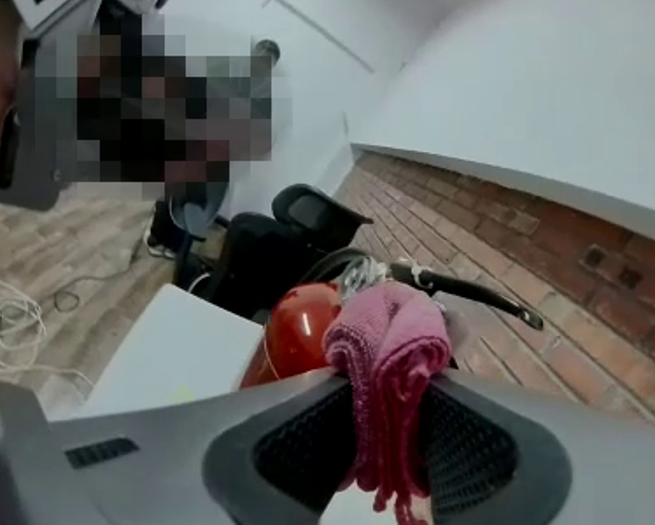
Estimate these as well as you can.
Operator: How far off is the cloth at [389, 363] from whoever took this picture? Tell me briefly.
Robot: Looking through the camera, the cloth at [389, 363] is about 9.0 cm away.
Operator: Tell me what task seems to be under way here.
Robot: The gripper seems to be picking up or moving a folded piece of knitted fabric.
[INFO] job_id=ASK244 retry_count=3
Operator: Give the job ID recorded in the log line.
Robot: The job ID is ASK244.
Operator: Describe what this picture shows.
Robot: A gripper holds a folded pink cloth above a white table, near a shiny red object and a black handle, in a room with a black chair and a brick wall.
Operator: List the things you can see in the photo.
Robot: There is a pink knitted cloth, a shiny red rounded object, a black curved handle, a black office chair, a white table, white cables on a wood-look floor, a brick wall and a pixelated area.
